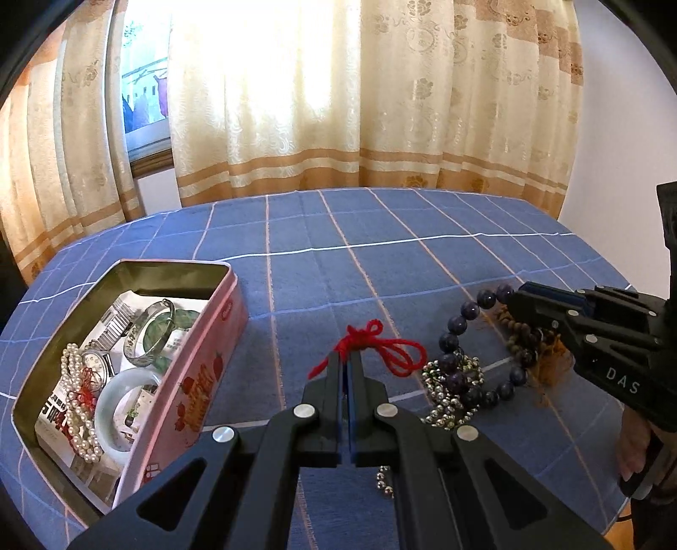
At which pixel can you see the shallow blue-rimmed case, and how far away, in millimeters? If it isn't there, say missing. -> missing
Which one is deeper in the image, the open pink tin at 199,381 or the surface at 158,416? If it isn't there, say missing. -> the open pink tin at 199,381
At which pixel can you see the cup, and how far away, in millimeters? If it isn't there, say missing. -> missing
